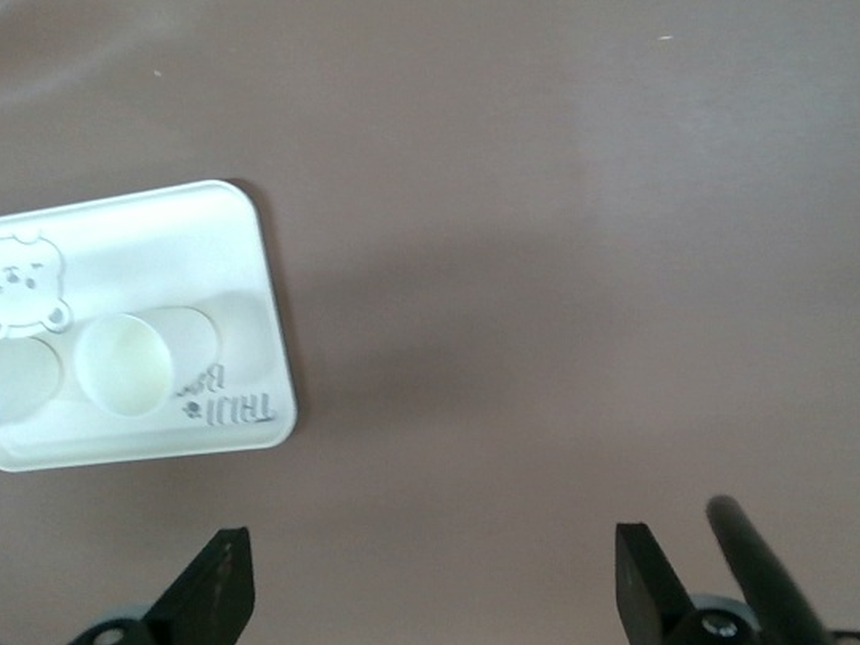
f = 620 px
For the jaws to point directly at the tray at [199, 244], the camera frame direction is up.
Aligning the TCP with the tray at [199, 244] requires a shift to the left.
The tray at [199, 244] has a depth from the camera of 49 cm.
